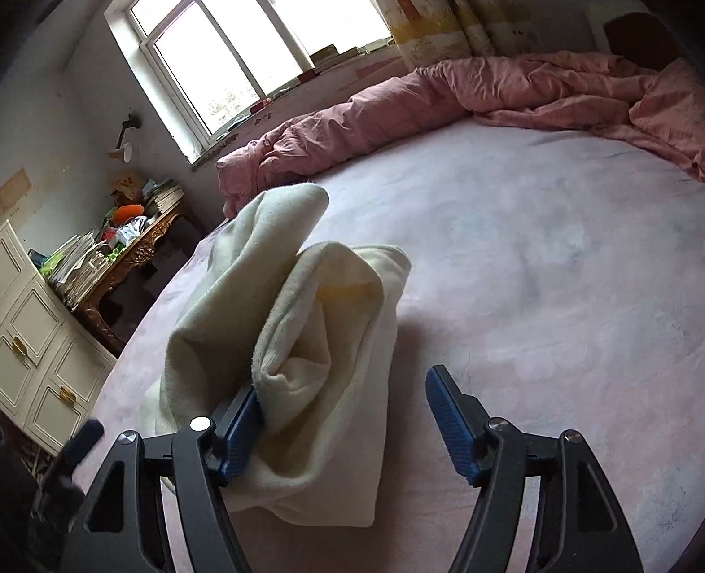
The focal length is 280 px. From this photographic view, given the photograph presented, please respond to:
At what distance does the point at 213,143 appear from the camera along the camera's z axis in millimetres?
1211

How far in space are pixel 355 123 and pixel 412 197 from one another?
1.629 feet

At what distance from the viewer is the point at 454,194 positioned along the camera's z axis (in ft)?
1.293

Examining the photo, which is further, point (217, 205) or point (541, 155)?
point (217, 205)

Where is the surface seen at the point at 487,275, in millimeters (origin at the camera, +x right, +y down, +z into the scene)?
(134, -12, 251)

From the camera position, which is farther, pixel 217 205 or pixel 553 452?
pixel 217 205

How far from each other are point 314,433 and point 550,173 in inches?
18.15

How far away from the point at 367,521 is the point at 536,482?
0.104 metres

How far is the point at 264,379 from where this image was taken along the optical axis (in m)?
0.094

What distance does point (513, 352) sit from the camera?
0.181 metres

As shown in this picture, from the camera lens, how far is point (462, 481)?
0.130 metres

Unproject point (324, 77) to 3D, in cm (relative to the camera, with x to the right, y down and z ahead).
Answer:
(-11.6, -89.2, 92.4)

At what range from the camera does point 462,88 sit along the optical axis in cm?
59.3

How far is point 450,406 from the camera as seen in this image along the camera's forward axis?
3.30 inches

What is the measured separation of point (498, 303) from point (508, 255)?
0.218 ft

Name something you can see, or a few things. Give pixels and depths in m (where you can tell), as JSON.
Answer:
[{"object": "white cabinet", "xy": [28, 344]}, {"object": "cluttered side table", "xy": [117, 264], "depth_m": 0.947}]

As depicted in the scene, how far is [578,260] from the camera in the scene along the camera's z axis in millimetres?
201

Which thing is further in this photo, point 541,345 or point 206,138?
point 206,138
